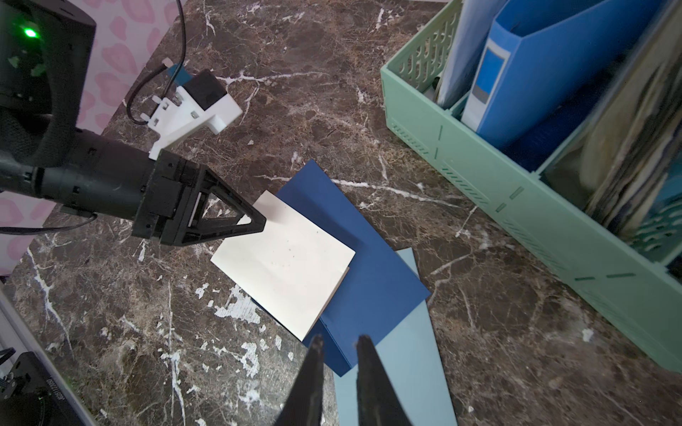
**Question:** Suppose the mint-green perforated plastic file rack @ (612, 277) gets bumped leftward in the photo. Does that move it toward the centre?
**Answer:** yes

**Question:** Moving the mint-green perforated plastic file rack @ (612, 277) away from the photo's centre by pushing: which side is the pusher on, left or right?
**Answer:** left

